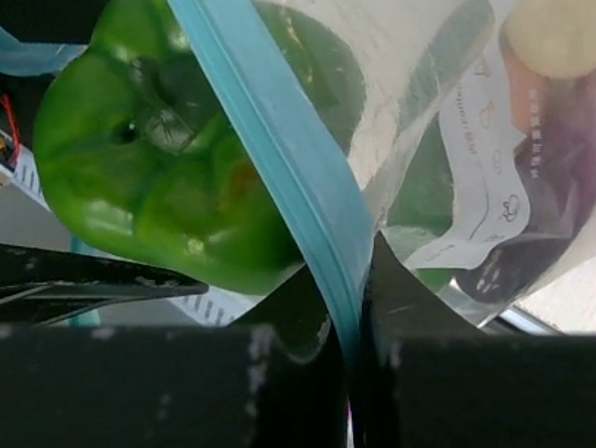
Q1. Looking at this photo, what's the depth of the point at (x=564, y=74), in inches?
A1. about 10.1 in

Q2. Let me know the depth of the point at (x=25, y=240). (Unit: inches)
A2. about 21.7 in

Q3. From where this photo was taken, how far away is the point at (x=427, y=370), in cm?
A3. about 3.4 cm

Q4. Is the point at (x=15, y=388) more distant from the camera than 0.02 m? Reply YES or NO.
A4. YES

